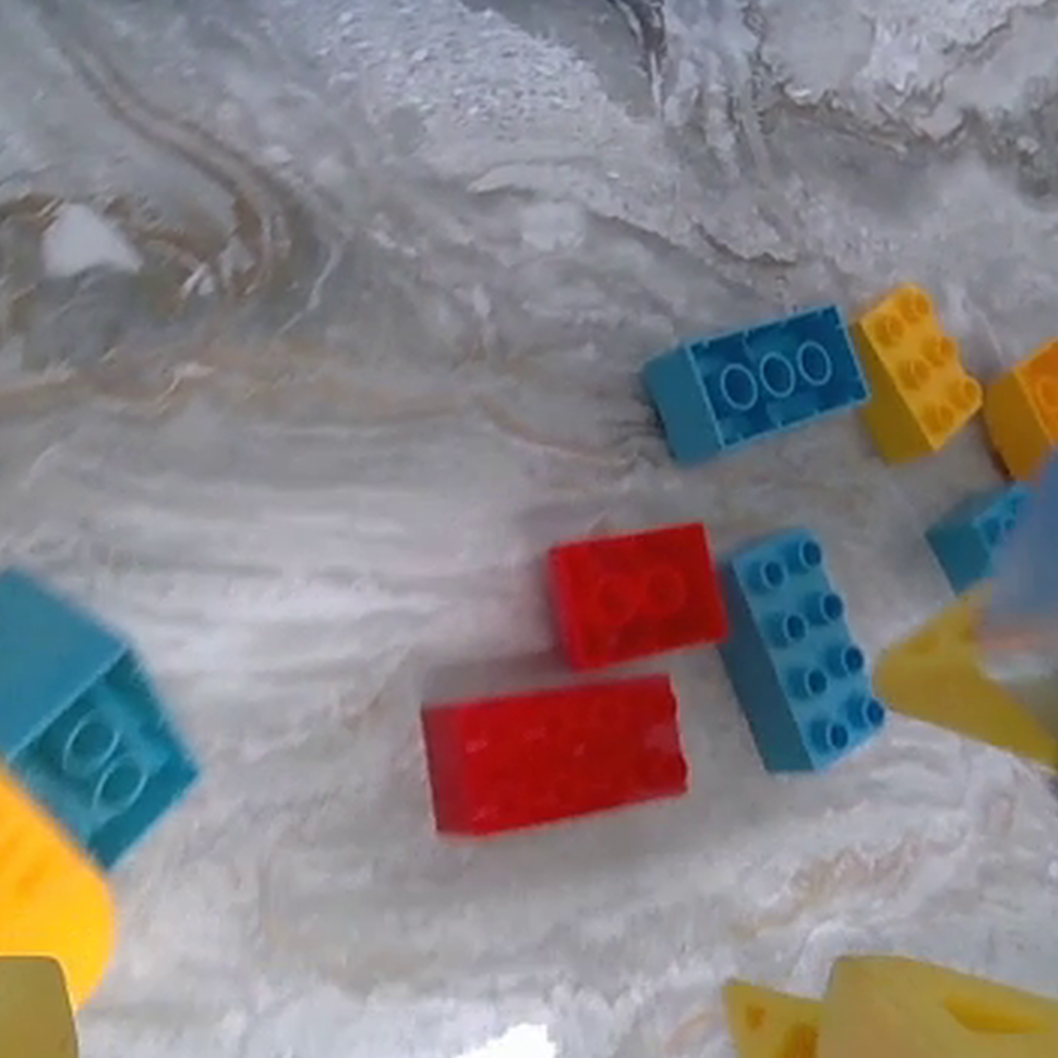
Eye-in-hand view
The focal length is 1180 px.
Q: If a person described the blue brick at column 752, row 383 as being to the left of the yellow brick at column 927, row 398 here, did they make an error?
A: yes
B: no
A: B
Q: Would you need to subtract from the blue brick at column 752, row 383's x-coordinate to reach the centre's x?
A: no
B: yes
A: B
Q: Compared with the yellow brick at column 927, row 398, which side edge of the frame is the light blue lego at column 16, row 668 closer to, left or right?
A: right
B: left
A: B
